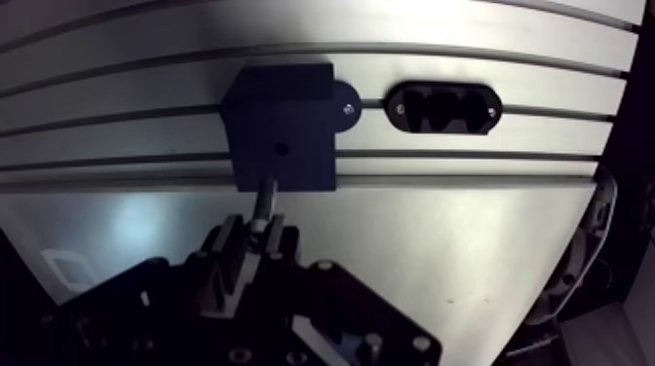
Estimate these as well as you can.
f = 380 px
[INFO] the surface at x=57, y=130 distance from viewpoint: 32.2 cm.
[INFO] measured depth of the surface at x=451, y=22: 25.7 cm.
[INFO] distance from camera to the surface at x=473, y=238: 39.1 cm.
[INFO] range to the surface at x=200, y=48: 27.5 cm.
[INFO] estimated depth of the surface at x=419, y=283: 44.1 cm.
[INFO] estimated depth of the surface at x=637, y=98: 118.5 cm.
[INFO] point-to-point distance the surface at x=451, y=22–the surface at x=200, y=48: 20.1 cm.
